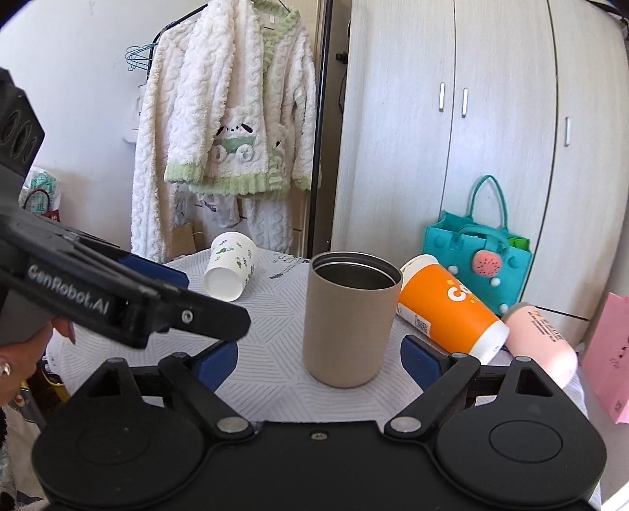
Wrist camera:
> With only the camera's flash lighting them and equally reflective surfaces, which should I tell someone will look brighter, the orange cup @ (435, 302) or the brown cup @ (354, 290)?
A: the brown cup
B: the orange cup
A
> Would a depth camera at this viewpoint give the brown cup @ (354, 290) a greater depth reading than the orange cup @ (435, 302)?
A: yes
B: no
B
